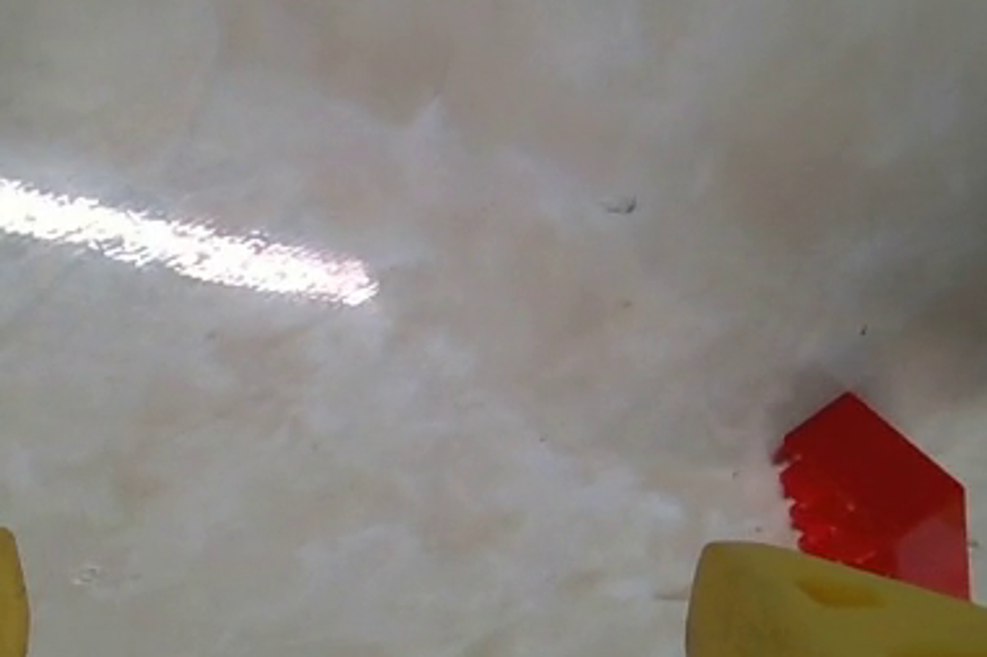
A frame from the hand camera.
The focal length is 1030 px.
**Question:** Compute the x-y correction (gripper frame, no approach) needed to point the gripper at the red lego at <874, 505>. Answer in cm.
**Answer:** It's 10.7 cm to the right and 7.5 cm down.

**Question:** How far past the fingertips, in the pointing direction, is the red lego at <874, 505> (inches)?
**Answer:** About 3.7 in, forward only.

